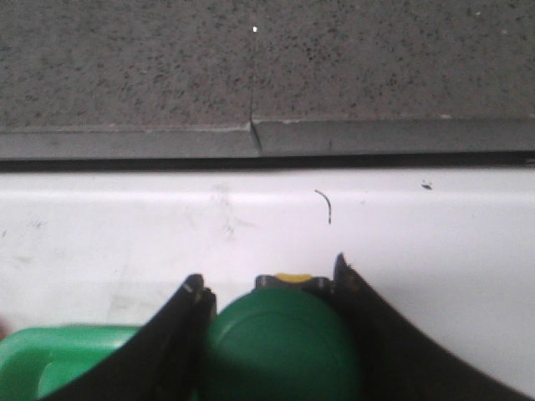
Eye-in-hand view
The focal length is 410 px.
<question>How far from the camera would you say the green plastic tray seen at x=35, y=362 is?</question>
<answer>approx. 10.6 inches</answer>
